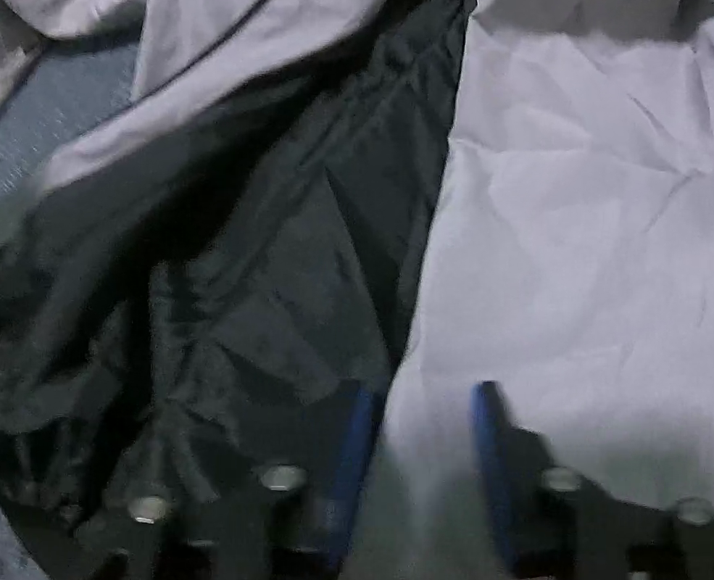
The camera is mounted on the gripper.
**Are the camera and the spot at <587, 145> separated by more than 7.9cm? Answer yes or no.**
yes

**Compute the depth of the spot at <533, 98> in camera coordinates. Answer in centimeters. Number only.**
16.6

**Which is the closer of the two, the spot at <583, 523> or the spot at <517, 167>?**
spot at <583, 523>

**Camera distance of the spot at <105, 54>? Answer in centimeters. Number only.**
29.8

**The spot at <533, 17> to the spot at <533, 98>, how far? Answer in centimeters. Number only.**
4.5

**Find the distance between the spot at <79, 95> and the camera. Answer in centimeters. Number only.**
28.8

